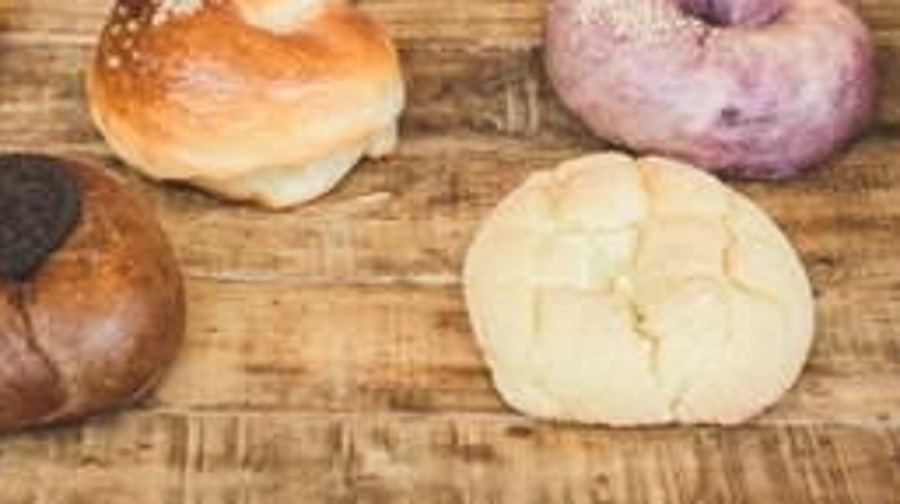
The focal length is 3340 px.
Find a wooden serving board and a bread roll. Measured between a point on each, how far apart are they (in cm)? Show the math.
Wooden serving board: at (281, 372), depth ≈ 90.4 cm
Bread roll: at (635, 295), depth ≈ 91.0 cm
Difference in the image plane ≈ 9.8 cm
Depth difference = 91.0 - 90.4 = 0.6 cm
Straight-line distance = √(difference in the image plane² + depth difference²) = √(9.8² + 0.6²) = 9.8 cm
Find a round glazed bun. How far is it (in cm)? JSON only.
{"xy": [1, 295], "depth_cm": 89.2}
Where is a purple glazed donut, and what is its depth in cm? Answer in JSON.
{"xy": [709, 54], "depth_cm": 99.5}
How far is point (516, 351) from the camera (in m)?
0.89
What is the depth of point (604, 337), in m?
0.88
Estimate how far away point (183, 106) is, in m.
0.97
